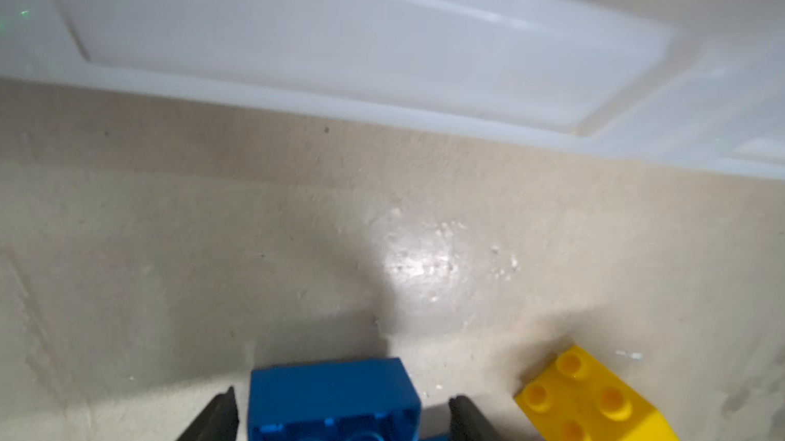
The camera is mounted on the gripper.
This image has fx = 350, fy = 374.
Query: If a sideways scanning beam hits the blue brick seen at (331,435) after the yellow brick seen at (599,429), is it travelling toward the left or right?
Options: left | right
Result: left
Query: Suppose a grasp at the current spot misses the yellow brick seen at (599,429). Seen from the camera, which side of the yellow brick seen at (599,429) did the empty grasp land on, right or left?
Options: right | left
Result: left
